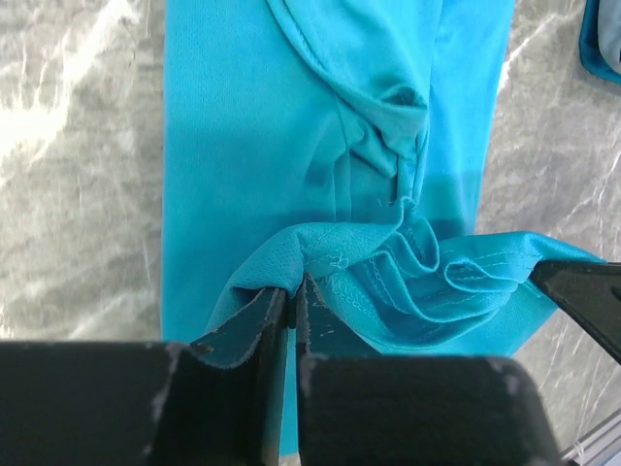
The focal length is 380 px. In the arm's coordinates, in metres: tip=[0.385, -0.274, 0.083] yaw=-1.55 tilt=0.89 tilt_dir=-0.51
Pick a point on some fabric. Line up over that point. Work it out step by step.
Fabric: at (328, 121)
Going straight down, the gripper lands at: (239, 255)
Offset right in the picture: about 0.046 m
Offset up in the picture: about 0.070 m
Picture right, in the arm's axes = (cos(yaw), sin(yaw)) = (cos(-1.55), sin(-1.55)) = (0.021, -1.000)
Picture up, in the arm's axes = (-sin(yaw), cos(yaw)) = (1.000, 0.021)
Move = offset right * picture right + offset up * picture up = 0.046 * (0.021, -1.000) + 0.070 * (1.000, 0.021) = (0.071, -0.045) m
Target = tip + move = (0.385, -0.274) + (0.071, -0.045) = (0.456, -0.319) m
Length of the move = sqrt(0.071^2 + (-0.045)^2) = 0.084 m
Lined up before moving (within 0.02 m)? 0.084 >= 0.02, so no
